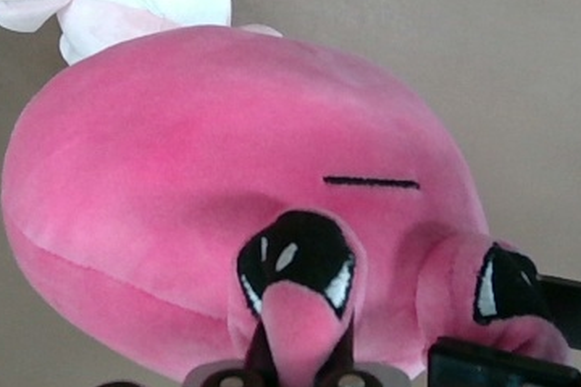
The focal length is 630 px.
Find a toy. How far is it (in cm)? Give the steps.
Location: (213, 181)
Edges: (74, 323), (458, 149)
Size in the image = √((458 − 74)² + (323 − 149)²) = 422 px
Real size ≈ 11.9 cm
Depth = focal length × real size ÷ size in the image = 630 × 11.9 ÷ 422 = 17.8 cm
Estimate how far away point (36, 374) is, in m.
0.526
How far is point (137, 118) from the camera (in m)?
0.175
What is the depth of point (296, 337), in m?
0.125
